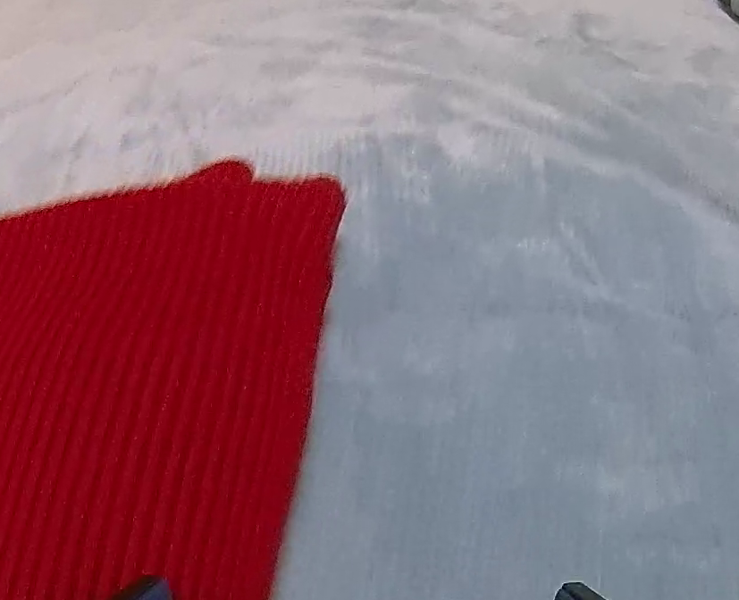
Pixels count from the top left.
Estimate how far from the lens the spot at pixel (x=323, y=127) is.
40.4 cm
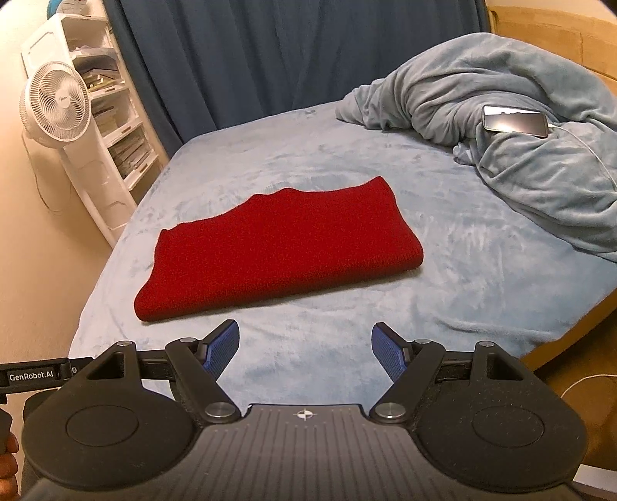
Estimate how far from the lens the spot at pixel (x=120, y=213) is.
112.4 cm
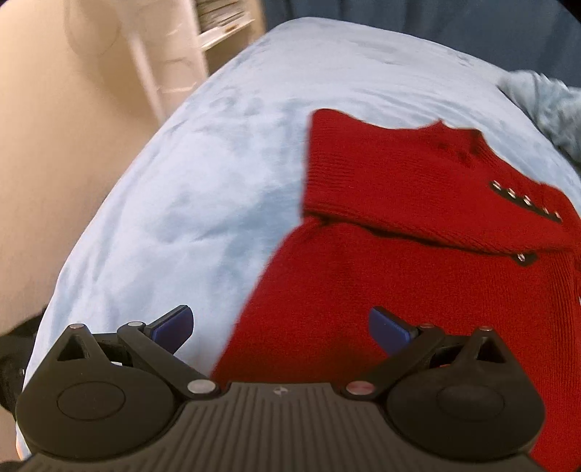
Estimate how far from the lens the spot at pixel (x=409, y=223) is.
25.2 cm
